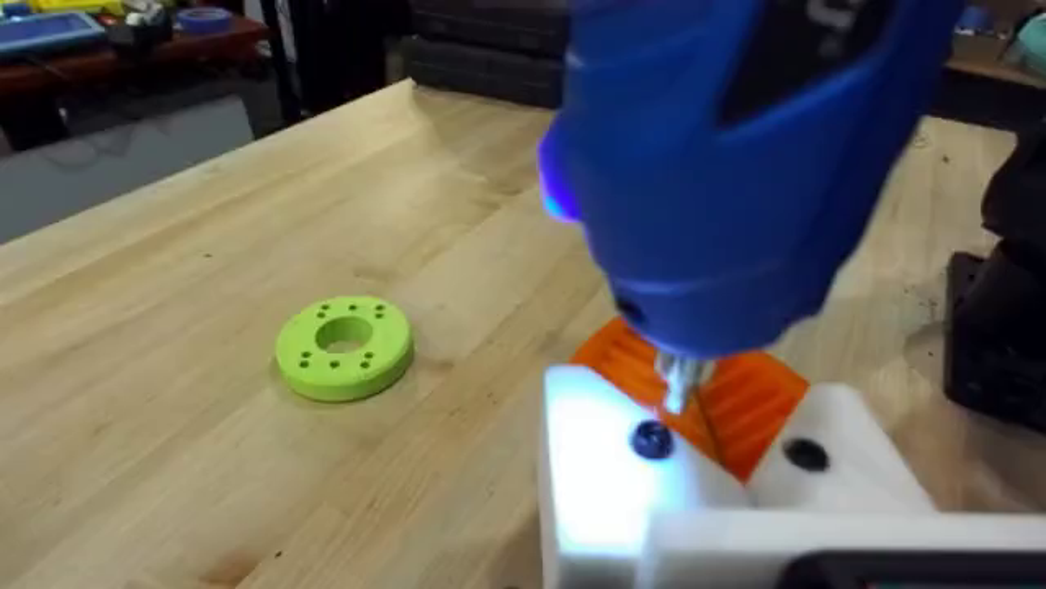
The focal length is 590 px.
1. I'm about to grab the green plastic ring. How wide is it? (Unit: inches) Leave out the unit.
3.4
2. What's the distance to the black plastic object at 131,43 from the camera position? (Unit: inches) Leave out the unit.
50.2
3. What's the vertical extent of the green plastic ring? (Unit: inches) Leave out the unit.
0.8
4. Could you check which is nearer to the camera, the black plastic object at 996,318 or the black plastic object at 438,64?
black plastic object at 996,318
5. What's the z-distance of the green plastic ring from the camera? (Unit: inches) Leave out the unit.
16.2
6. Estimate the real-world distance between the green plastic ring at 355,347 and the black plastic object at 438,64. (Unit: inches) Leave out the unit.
21.2
